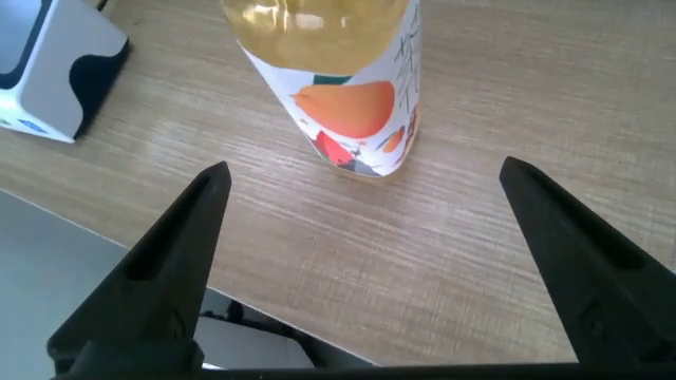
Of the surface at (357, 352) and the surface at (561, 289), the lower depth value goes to the surface at (561, 289).
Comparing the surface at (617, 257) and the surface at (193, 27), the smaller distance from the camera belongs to the surface at (617, 257).
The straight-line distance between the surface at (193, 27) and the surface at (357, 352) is 308 mm.
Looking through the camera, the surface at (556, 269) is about 88 mm away.
